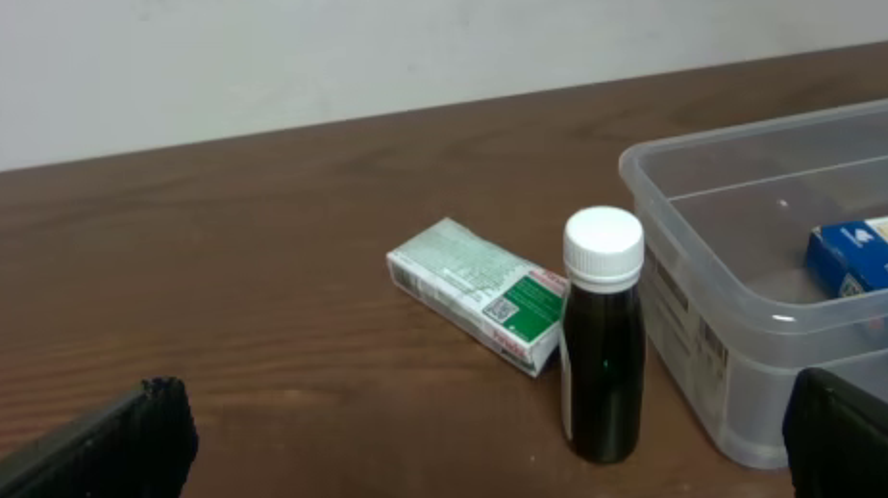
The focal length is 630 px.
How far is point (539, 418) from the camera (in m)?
0.295
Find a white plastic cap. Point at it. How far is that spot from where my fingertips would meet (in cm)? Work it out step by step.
Where the fingertips would meet: pixel (468, 404), depth ≈ 9.5 cm
White plastic cap: pixel (604, 233), depth ≈ 22.9 cm
Ahead = object depth - fingertip depth = 22.9 - 9.5 = 13.4 cm
Right of the fingertips ≈ 4.8 cm
Down from the fingertips ≈ -1.5 cm
Straight-line distance = sqrt(ahead^2 + right^2 + down^2) = sqrt(13.4^2 + 4.8^2 + (-1.5)^2) = 14.3 cm
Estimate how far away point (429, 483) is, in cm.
27.1
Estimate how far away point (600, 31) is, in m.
0.610
